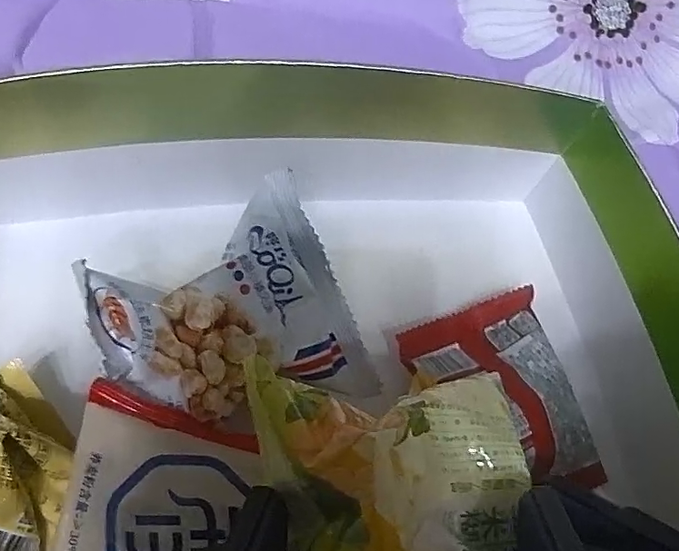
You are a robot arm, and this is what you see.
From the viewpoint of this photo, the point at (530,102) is 20 cm away.
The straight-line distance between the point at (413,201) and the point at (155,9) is 20 cm.
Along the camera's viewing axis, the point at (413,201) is 24 cm out.
